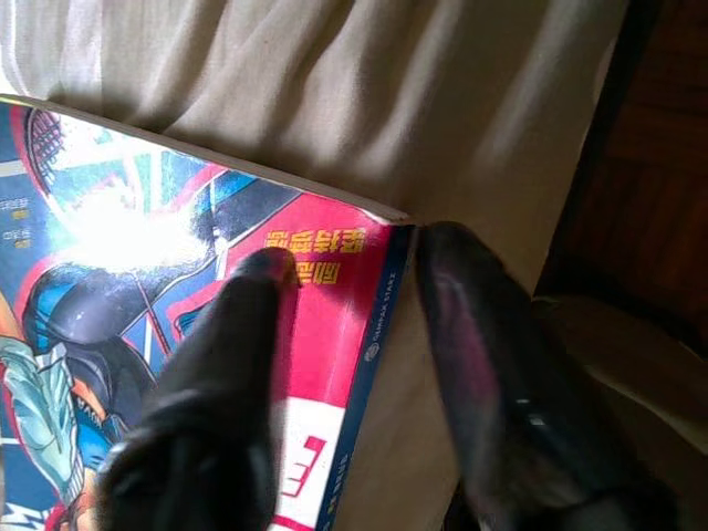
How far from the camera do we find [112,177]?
144 mm

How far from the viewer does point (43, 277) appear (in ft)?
0.552

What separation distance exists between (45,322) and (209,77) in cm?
12.0

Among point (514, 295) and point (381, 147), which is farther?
point (381, 147)

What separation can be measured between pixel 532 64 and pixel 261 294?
94 millimetres

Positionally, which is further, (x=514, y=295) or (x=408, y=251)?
(x=408, y=251)

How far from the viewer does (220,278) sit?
5.16 inches

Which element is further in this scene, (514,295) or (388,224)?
(388,224)

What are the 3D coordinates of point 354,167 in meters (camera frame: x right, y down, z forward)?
(0.001, -0.025, 0.115)

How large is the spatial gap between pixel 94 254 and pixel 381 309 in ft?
0.351

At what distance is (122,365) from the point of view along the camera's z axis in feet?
0.531

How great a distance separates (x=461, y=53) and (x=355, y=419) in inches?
4.00

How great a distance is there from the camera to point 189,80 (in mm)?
132

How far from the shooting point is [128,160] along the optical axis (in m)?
0.139

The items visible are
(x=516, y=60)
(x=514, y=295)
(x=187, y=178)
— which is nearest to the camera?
(x=514, y=295)

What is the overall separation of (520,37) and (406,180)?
4.7 cm

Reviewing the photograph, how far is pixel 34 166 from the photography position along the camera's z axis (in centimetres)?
15.8

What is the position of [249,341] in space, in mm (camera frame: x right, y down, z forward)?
(-15, 12, 64)

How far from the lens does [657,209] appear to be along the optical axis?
84.2 cm

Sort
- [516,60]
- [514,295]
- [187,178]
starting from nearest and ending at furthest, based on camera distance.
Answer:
[514,295], [516,60], [187,178]

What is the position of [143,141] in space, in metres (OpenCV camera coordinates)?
(-0.063, -0.037, 0.134)

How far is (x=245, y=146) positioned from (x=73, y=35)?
0.080 metres

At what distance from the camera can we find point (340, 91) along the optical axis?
0.374ft
